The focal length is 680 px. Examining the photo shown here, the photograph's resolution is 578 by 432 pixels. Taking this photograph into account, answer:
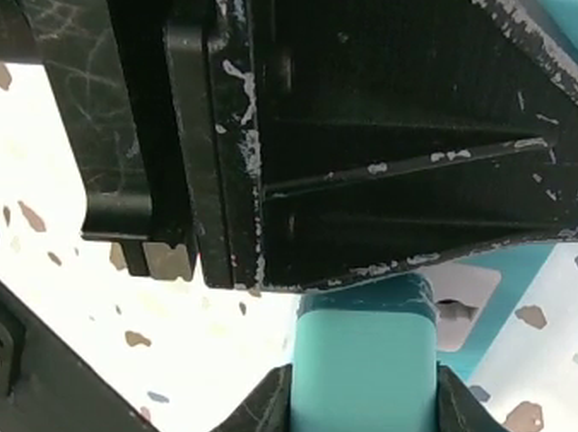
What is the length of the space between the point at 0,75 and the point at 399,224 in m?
0.264

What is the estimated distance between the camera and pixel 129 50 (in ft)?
0.294

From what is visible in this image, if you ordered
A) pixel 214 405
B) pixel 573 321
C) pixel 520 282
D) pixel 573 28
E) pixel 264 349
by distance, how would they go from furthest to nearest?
pixel 214 405 > pixel 264 349 > pixel 573 321 > pixel 520 282 > pixel 573 28

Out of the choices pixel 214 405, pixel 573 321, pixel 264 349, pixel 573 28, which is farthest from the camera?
pixel 214 405

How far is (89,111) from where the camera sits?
0.095 metres

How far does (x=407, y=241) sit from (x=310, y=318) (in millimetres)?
23

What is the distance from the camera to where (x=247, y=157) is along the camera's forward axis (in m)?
0.094

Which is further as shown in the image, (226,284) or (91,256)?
(91,256)

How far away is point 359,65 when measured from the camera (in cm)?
9.7

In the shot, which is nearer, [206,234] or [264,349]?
[206,234]

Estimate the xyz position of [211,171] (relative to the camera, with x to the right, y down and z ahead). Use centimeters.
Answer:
(-1.0, -0.6, 9.6)

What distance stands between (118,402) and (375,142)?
0.306 m

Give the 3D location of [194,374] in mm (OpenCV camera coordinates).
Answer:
(-45, 76, 323)

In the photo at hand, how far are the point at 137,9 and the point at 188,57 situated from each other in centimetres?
1.1

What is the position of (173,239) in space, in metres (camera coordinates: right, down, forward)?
(-0.017, 0.004, 0.106)

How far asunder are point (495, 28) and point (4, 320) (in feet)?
1.208

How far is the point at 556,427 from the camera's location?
21.2cm

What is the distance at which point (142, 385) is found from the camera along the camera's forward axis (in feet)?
1.155

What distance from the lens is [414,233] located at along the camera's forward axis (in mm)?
117

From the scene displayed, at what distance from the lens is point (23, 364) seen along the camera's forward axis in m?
0.415

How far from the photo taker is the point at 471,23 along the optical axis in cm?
9.2

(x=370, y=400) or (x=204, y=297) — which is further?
(x=204, y=297)

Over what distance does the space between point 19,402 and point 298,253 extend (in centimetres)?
38.1
